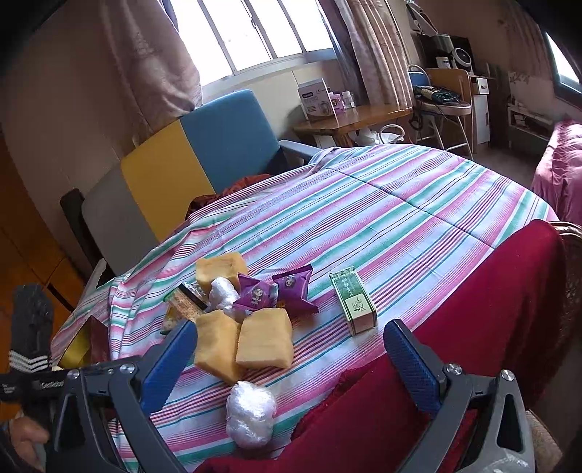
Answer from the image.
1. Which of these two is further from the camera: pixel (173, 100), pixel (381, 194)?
The farther one is pixel (173, 100).
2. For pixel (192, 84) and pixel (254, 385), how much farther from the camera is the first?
About 0.58 m further away.
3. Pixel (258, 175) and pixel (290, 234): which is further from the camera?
Farther: pixel (258, 175)
